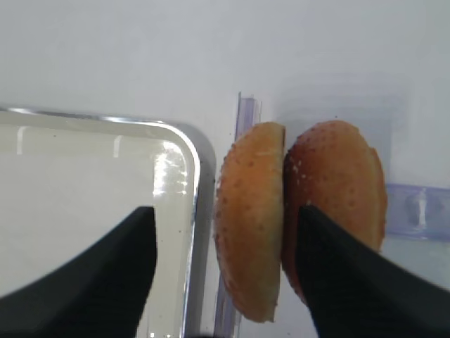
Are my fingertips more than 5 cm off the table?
Yes
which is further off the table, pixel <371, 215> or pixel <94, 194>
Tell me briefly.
The one that's higher is pixel <371, 215>.
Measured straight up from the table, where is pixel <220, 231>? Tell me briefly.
Relative to the table, the height of pixel <220, 231> is 9.6 cm.
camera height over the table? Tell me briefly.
The camera is 23.5 cm above the table.
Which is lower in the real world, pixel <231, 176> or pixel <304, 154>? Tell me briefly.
Of pixel <231, 176> and pixel <304, 154>, pixel <304, 154> is lower.
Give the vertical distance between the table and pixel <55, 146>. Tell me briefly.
Measured up from the table, pixel <55, 146> is at 0.0 cm.
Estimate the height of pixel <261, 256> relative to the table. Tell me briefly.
Relative to the table, the height of pixel <261, 256> is 10.9 cm.
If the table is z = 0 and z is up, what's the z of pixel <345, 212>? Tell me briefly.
Relative to the table, the height of pixel <345, 212> is 9.5 cm.
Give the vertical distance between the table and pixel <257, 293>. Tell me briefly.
Relative to the table, the height of pixel <257, 293> is 10.4 cm.
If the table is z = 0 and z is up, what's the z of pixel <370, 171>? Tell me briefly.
Relative to the table, the height of pixel <370, 171> is 9.0 cm.
